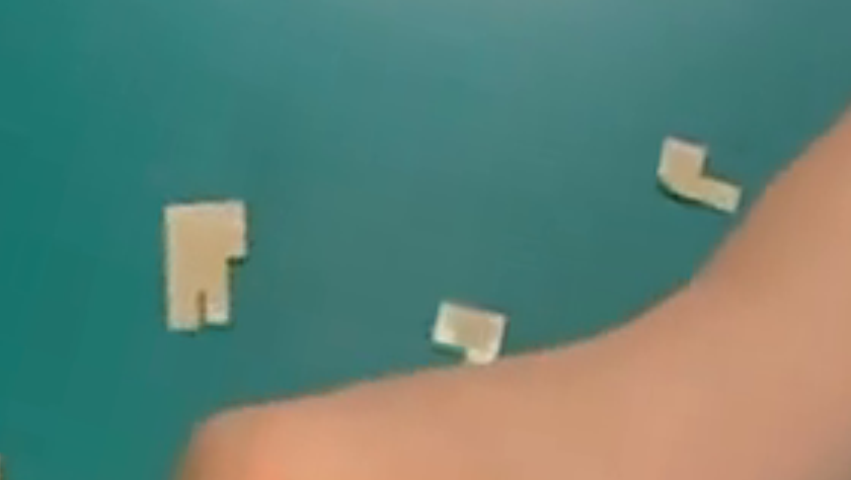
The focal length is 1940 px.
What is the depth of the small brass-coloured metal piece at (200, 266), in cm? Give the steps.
Edge pixels: (203, 201), (205, 329)
True span ≈ 2.6 cm
Span in pixels = sqrt((205 - 203)^2 + (329 - 201)^2) = 128 px
Depth = focal length * true span / span in pixels = 1940 * 2.6 / 128 = 39.4 cm
